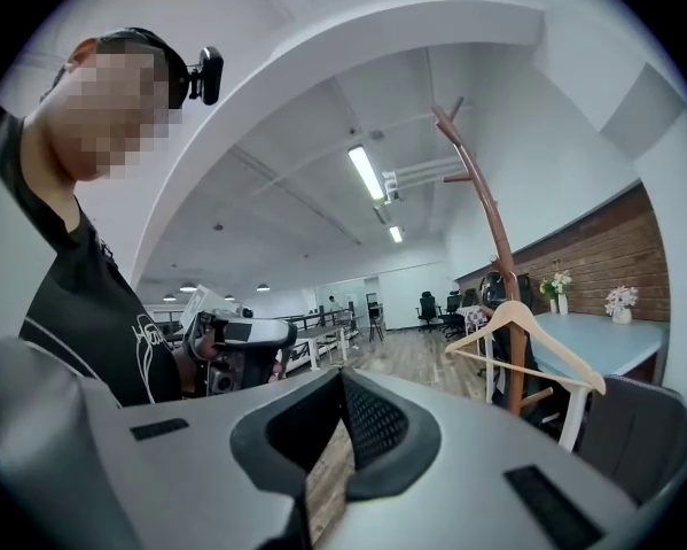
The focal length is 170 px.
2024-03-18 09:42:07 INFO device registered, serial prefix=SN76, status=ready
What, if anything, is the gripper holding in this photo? The gripper doesn't appear to be holding anything.
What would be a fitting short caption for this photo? Coat stand in a bright office
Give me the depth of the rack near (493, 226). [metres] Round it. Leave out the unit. 0.3
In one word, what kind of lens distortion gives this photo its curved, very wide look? Fisheye
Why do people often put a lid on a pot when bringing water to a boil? A lid traps heat, so the water boils faster.
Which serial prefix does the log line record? The log line records the serial prefix SN76.
